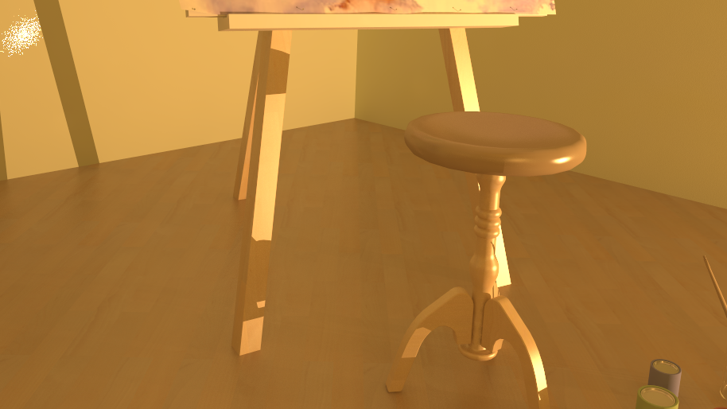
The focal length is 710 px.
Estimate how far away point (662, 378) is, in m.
1.44
